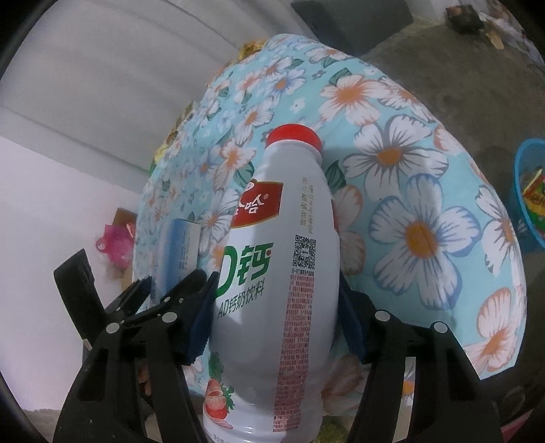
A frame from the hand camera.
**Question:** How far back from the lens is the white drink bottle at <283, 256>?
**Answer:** The depth is 8.2 centimeters.

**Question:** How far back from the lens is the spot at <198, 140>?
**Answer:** The depth is 29.5 centimeters.

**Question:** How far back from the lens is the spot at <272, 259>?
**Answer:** The depth is 8.1 centimeters.

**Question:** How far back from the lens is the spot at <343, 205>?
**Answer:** The depth is 11.7 centimeters.

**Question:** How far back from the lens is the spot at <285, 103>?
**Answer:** The depth is 18.1 centimeters.

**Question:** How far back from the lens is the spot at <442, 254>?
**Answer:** The depth is 7.6 centimeters.

